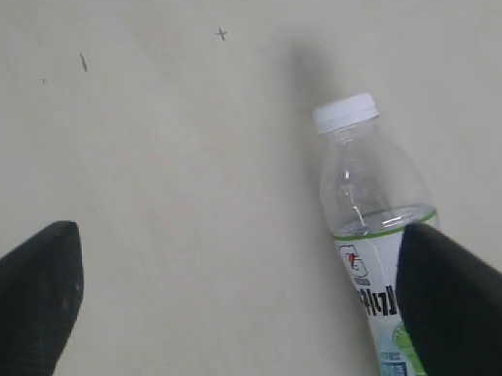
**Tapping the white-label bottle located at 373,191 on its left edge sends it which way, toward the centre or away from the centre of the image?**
away from the centre

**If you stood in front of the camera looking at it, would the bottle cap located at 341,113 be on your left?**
yes

